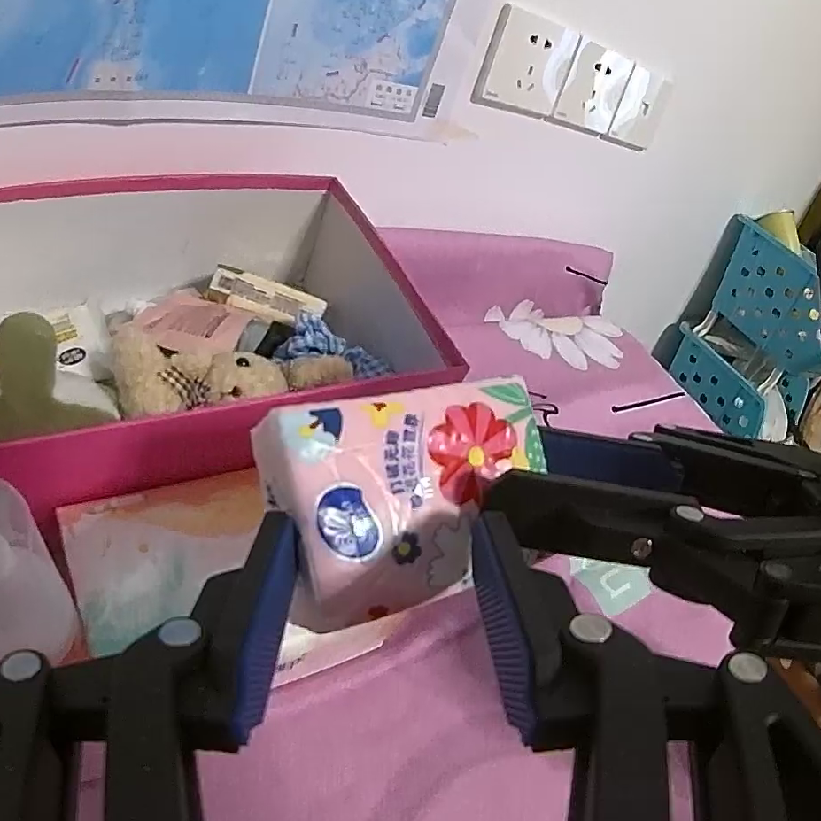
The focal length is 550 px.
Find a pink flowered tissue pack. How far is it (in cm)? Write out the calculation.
Position in the image: (396, 491)
Edges: (385, 395), (431, 599)
Apparent size = sqrt((431 - 385)^2 + (599 - 395)^2) = 209 px
Actual size: about 5.0 cm
Depth = focal length * actual size / apparent size = 550 * 5.0 / 209 = 13.2 cm
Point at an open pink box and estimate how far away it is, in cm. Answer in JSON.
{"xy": [158, 445], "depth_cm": 19.4}
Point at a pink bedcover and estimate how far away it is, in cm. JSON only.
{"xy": [406, 791], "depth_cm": 18.9}
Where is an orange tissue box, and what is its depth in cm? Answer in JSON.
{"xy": [158, 544], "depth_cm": 18.7}
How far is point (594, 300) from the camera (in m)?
0.615
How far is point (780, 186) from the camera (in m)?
0.716
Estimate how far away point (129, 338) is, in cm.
21.9
